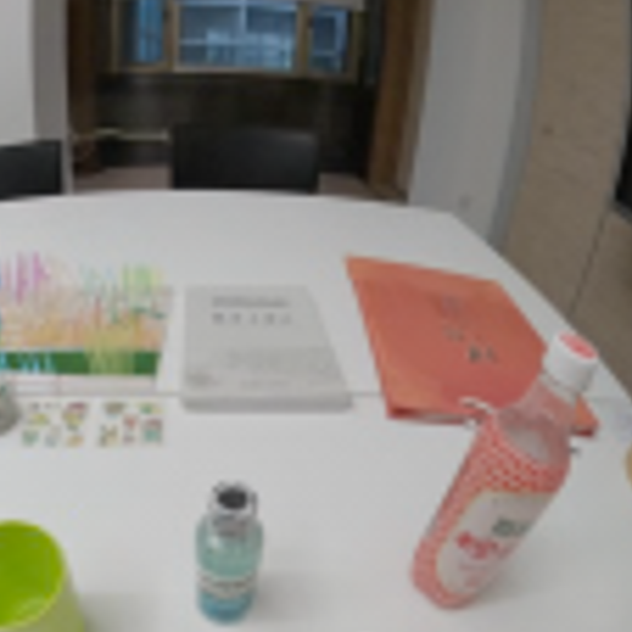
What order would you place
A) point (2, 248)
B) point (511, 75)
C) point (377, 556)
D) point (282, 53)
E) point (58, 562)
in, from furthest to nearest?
point (282, 53) → point (511, 75) → point (2, 248) → point (377, 556) → point (58, 562)

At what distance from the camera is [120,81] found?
13.378 ft

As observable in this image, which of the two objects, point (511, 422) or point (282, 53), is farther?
point (282, 53)

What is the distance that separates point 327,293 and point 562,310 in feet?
6.492

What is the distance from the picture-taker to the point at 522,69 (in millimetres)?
2256

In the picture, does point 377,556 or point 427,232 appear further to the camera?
point 427,232

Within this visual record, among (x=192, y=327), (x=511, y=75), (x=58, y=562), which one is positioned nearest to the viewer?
(x=58, y=562)

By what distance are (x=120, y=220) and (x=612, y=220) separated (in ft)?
6.557

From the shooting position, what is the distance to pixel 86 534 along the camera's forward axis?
1.046ft

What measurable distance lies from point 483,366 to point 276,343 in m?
0.261

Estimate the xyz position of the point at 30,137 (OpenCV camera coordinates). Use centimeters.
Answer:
(-142.7, -104.3, 216.8)

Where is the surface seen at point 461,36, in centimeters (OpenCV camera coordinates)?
(94.9, -171.8, 246.1)

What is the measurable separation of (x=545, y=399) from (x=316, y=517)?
22.1 centimetres

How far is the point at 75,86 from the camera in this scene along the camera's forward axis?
3.813 meters

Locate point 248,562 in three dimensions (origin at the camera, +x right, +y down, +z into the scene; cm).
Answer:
(-3.4, 13.6, 24.5)

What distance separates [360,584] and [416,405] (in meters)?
0.213

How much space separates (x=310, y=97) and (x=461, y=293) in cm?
440.1

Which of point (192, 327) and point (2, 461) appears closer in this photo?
point (2, 461)

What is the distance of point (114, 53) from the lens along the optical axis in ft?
12.848

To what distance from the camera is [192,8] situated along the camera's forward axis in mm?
3877

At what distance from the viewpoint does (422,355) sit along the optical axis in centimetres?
58.4

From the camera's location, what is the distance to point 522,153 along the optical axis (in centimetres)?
251.7

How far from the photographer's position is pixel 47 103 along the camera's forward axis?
2318mm
